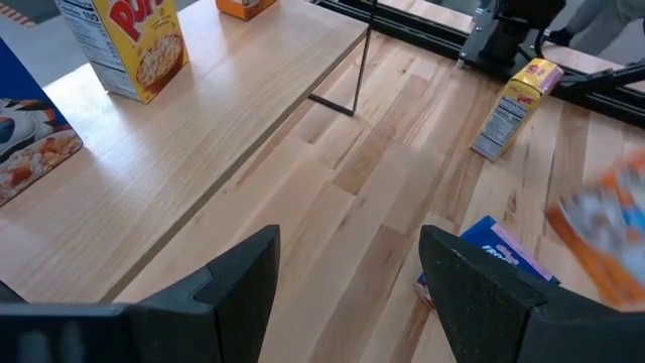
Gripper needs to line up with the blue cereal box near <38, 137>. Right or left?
Left
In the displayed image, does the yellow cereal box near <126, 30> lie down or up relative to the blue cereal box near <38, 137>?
Up
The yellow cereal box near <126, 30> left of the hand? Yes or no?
Yes
